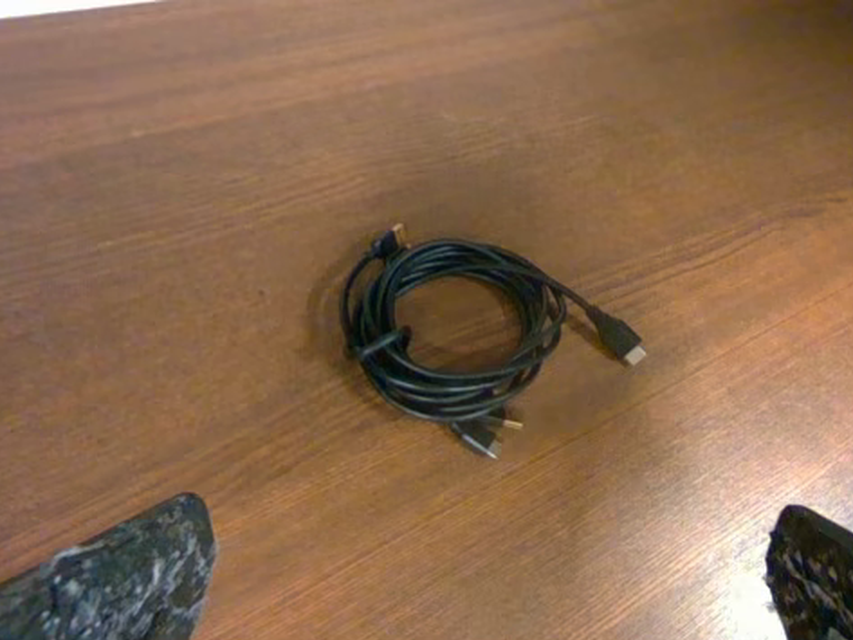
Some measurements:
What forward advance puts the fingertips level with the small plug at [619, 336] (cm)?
The forward offset of the small plug at [619, 336] from the gripper's fingertips along the approach axis is 30.3 centimetres.
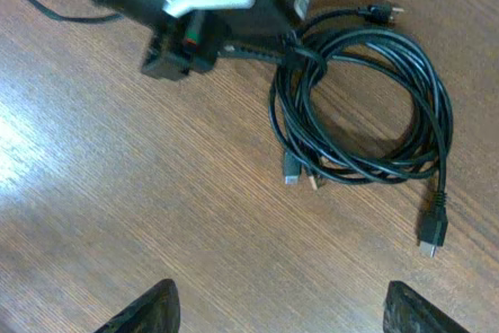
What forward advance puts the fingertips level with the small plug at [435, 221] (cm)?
The forward offset of the small plug at [435, 221] from the gripper's fingertips along the approach axis is 18.0 centimetres.
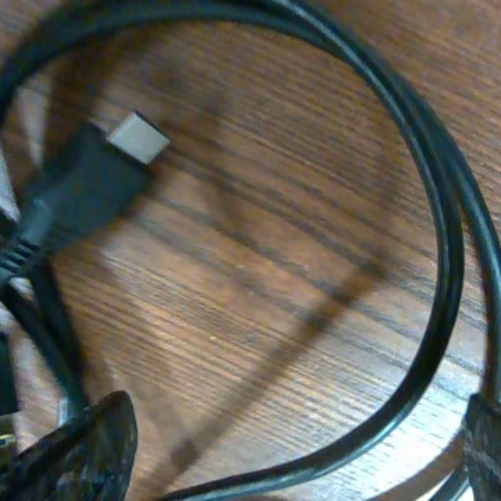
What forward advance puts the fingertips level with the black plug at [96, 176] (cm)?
The forward offset of the black plug at [96, 176] from the gripper's fingertips along the approach axis is 3.5 centimetres.
